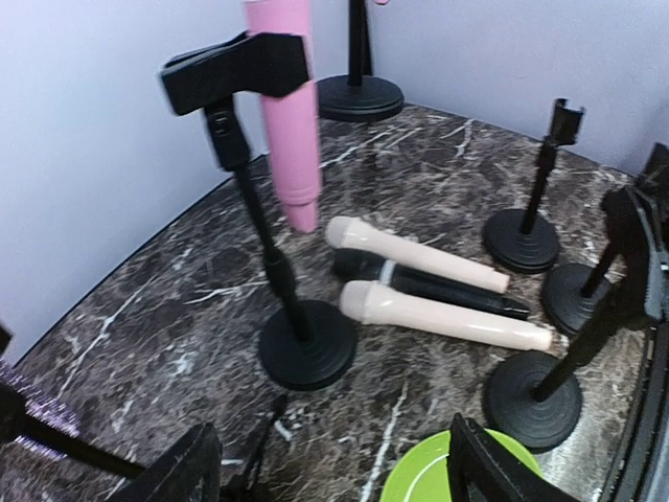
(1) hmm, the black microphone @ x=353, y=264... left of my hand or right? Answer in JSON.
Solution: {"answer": "right"}
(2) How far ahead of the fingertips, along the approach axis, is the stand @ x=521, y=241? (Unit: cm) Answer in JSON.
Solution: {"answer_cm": 33.1}
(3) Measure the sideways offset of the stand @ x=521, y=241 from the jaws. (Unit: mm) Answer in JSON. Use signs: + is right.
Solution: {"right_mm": 251}
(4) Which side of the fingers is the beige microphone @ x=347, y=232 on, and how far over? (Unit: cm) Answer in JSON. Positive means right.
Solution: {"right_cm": 2.2}
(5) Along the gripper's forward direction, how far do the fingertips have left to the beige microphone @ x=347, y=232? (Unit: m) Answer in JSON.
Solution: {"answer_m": 0.351}
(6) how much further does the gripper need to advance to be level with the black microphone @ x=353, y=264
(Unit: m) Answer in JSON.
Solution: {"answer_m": 0.310}
